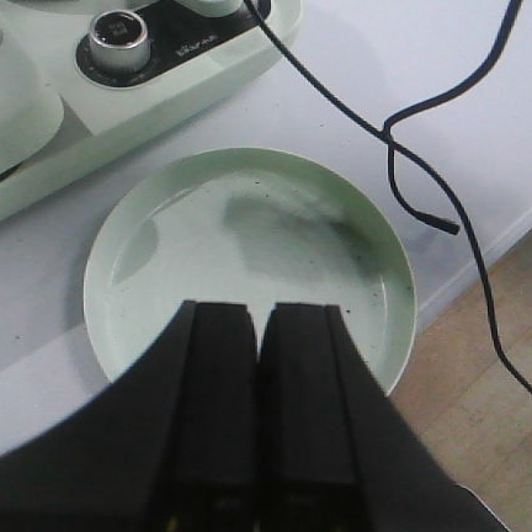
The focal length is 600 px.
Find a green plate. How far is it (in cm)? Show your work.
Position in the image: (254, 227)
Edge pixels: (89, 259), (410, 272)
Apparent span = √((410 - 89)² + (272 - 259)²) = 321 px
Real span ≈ 18.4 cm
Distance = focal length × real span / apparent span = 600 × 18.4 / 321 = 34.4 cm
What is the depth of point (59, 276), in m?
0.348
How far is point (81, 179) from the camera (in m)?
0.382
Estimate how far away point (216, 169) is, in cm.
38.6
